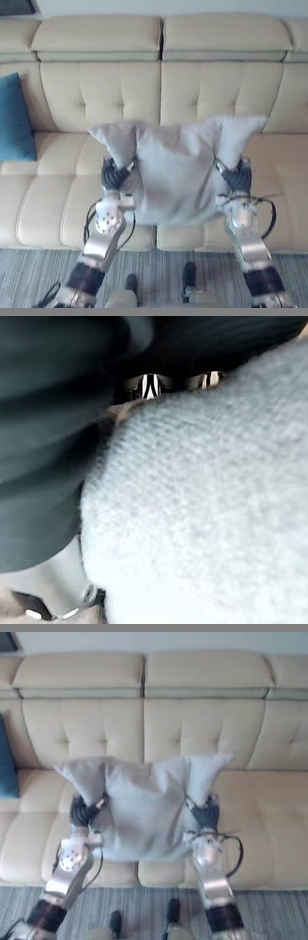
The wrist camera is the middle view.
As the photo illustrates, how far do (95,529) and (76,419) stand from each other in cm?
3.1

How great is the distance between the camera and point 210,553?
0.187 feet

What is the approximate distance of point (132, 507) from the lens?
0.205ft

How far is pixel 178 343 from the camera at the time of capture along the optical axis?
61 millimetres

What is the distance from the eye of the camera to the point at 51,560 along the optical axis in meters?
0.067

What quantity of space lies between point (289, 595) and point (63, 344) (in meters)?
0.056

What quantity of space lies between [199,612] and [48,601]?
3.8cm

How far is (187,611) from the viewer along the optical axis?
0.061 meters

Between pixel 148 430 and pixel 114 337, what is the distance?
0.86 inches

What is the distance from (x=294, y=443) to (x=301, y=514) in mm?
13

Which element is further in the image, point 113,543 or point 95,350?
point 113,543

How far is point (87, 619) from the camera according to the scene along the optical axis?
0.075 metres

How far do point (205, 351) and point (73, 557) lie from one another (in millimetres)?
58

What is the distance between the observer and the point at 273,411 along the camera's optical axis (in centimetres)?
5.5

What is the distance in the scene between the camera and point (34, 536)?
0.196 feet

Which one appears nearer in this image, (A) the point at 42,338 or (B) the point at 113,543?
(A) the point at 42,338

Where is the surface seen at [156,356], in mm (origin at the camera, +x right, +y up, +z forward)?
(0, 24, 63)

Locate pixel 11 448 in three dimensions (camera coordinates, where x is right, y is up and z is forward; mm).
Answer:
(-22, 3, 45)

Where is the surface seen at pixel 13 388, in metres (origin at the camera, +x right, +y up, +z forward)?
(-0.020, 0.012, 0.042)

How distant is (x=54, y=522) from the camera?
0.061m
